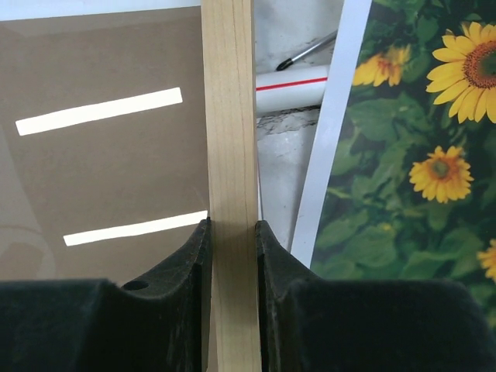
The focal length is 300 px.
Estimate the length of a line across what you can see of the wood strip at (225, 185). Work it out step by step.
Actual size ≈ 2.1 cm
Endpoints: (209, 186), (255, 185)
Size in the image = sqrt((255 - 209)^2 + (186 - 185)^2) = 46 px
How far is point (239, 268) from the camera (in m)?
0.143
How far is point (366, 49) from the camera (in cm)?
18.6
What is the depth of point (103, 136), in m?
0.190
